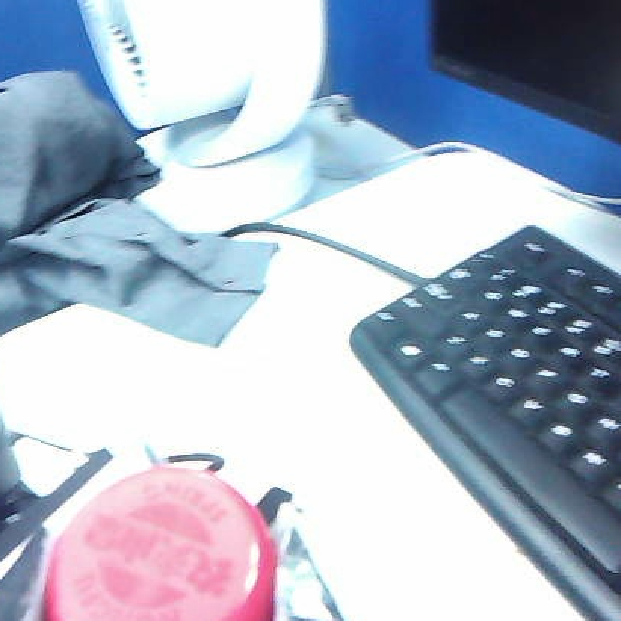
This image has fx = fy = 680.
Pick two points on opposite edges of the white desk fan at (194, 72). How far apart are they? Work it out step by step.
Physical size ~ 19.5 cm
Edge pixels: (103, 72), (322, 72)
Size in the image = 322 - 103 = 219 px
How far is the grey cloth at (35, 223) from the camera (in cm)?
53.6
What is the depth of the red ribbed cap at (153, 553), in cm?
8.3
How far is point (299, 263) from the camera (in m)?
0.503
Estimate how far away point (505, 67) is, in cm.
36.4
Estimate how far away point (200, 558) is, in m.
0.082
